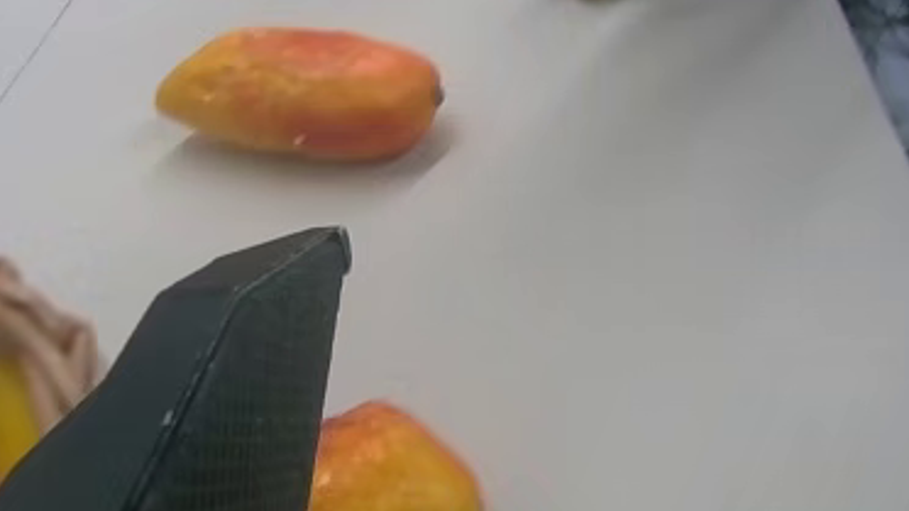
object width the mango-like fruit located at (x=299, y=91) = 0.047 metres.
the mango-like fruit located at (x=299, y=91) length estimate = 0.102 metres.
the mango-like fruit located at (x=299, y=91) distance from lens = 0.363 metres.
